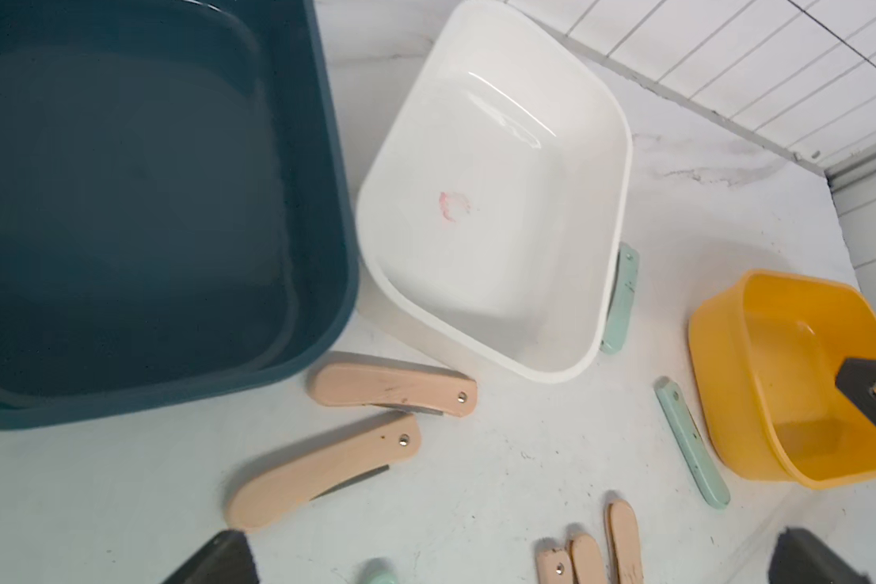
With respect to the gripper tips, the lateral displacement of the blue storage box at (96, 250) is 191 mm to the left.
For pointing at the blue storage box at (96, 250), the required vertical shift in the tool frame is down.
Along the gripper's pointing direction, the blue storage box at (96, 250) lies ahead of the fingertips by 162 mm.
